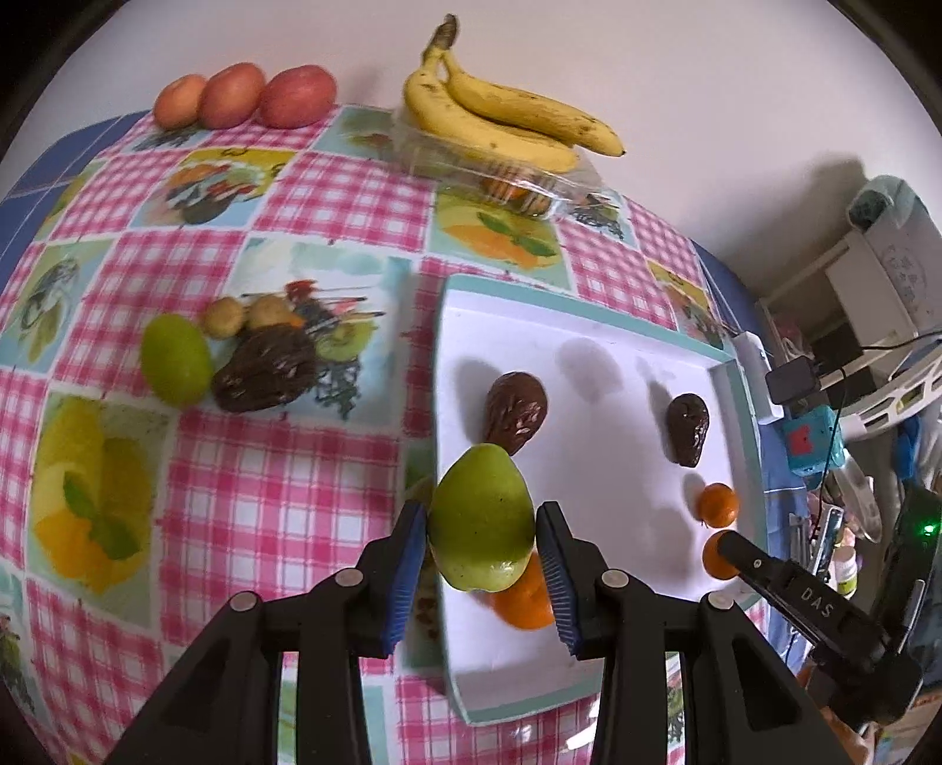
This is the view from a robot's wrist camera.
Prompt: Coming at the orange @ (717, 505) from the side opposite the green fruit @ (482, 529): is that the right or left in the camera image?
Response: right

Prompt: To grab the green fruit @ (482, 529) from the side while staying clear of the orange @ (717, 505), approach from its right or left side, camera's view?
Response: left

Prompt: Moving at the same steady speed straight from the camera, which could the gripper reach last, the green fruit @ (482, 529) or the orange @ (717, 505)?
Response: the orange

